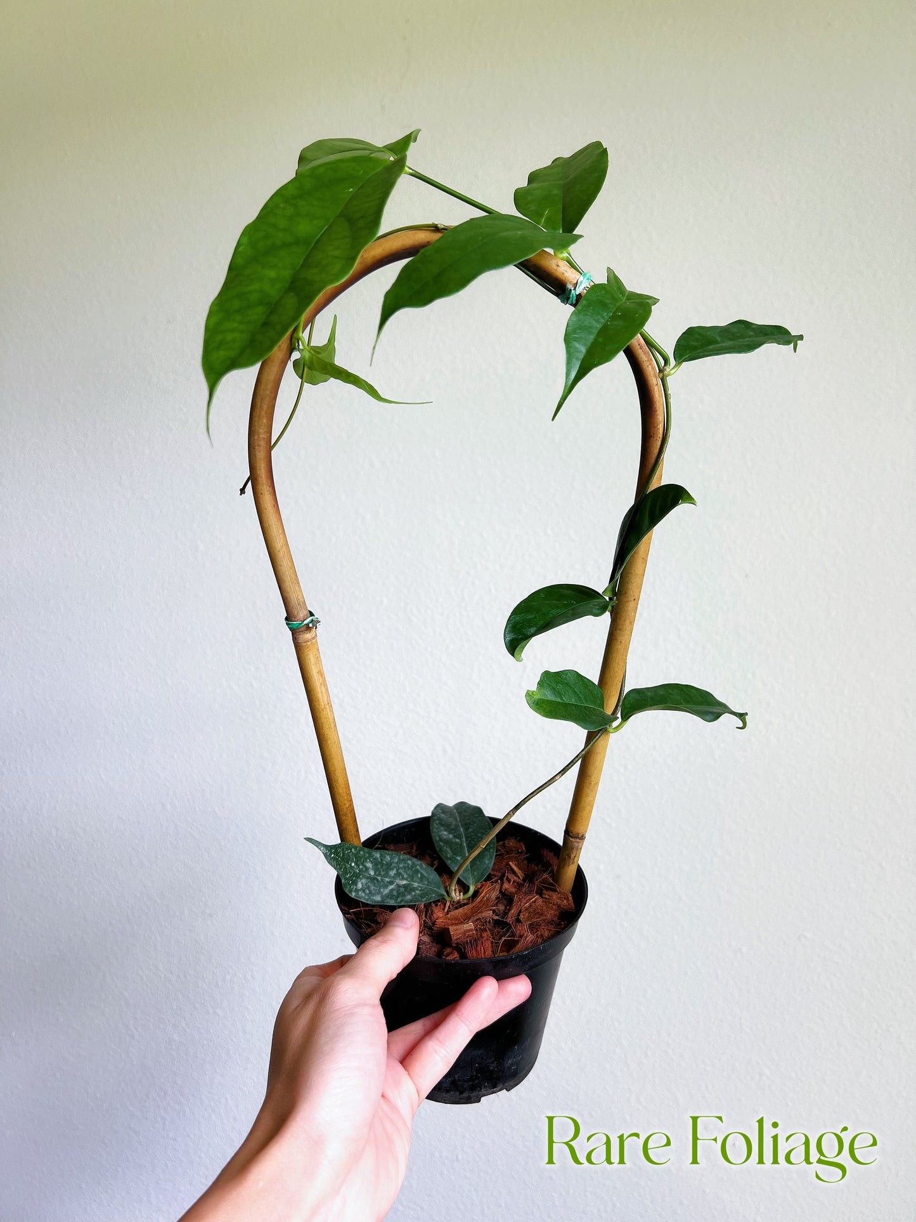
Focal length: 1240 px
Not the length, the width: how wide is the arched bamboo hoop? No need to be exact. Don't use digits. Nineteen centimetres.
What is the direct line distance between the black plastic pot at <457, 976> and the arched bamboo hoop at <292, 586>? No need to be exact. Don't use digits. Twenty-one centimetres.
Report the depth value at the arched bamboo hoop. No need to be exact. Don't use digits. Sixty centimetres.
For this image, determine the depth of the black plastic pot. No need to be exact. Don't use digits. Sixty-one centimetres.
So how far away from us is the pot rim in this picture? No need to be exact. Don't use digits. Sixty centimetres.
